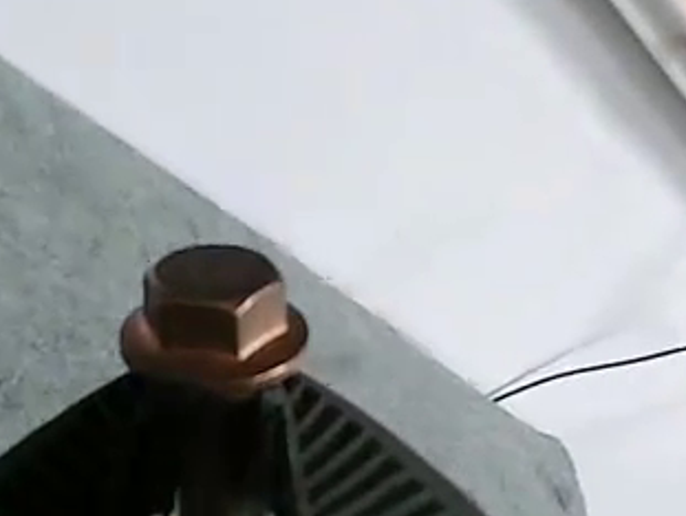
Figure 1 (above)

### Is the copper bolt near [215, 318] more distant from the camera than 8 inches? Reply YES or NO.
NO

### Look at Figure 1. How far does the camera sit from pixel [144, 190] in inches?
~20.0 inches

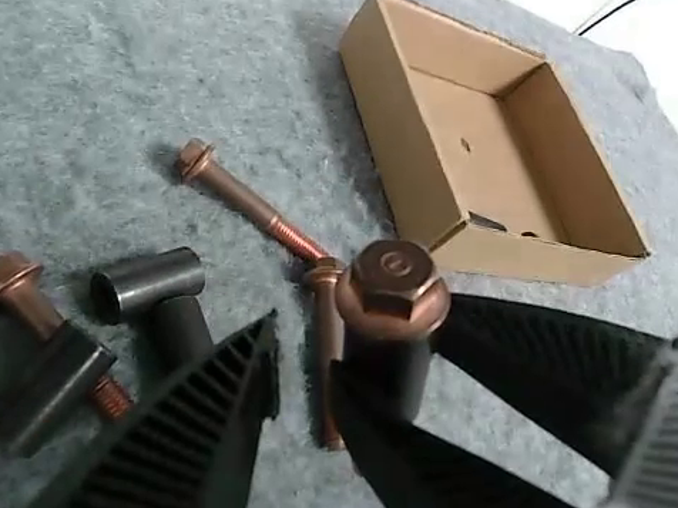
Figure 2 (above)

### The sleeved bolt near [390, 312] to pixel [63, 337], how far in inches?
~4.1 inches

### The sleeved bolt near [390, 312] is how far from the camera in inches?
~4.2 inches

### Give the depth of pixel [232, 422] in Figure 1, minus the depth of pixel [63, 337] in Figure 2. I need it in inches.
-2.2 inches

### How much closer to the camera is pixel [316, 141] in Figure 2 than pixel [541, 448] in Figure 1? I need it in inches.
18.4 inches

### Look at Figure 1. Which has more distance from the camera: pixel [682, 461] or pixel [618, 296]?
pixel [682, 461]

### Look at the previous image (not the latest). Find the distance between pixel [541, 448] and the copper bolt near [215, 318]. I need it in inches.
~27.7 inches

